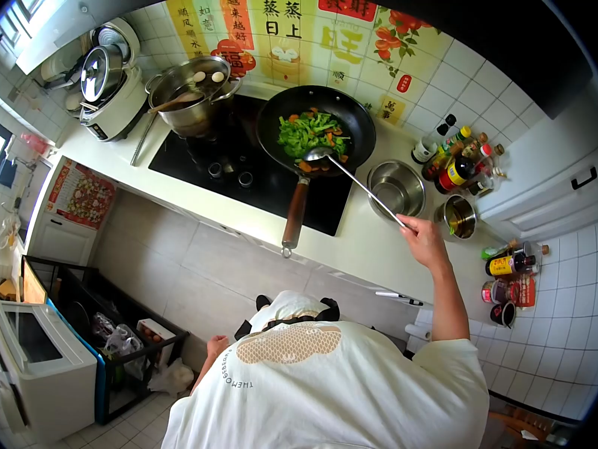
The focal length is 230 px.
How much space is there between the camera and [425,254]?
0.353 meters

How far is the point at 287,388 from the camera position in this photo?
0.210m

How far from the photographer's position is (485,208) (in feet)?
2.001

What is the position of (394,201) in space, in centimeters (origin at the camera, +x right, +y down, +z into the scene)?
(30.4, -7.5, 68.5)

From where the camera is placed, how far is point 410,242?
0.382 metres

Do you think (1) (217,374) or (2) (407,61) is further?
(2) (407,61)

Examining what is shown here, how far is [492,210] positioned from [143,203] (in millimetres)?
1959

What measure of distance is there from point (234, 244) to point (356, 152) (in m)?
0.948

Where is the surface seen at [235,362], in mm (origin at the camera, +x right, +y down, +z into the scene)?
(-80, 177, 250)

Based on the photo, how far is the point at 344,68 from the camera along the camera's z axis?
1.899 ft

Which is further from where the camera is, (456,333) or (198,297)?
(198,297)

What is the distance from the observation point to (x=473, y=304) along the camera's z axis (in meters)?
0.632

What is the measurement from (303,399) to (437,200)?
737 mm

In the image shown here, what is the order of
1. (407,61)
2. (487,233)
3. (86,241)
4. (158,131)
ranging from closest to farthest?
1. (407,61)
2. (487,233)
3. (158,131)
4. (86,241)

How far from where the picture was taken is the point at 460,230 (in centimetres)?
67.1

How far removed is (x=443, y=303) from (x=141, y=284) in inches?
66.33

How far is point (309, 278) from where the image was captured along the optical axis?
1.338 m

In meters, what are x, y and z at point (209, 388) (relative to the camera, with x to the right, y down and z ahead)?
(-0.113, 0.212, 0.226)

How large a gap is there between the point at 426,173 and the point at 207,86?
32.32 inches

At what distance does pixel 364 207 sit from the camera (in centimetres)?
69.1

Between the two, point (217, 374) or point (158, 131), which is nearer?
point (217, 374)

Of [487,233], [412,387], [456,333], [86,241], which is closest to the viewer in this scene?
[412,387]

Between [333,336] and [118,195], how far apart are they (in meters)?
1.846
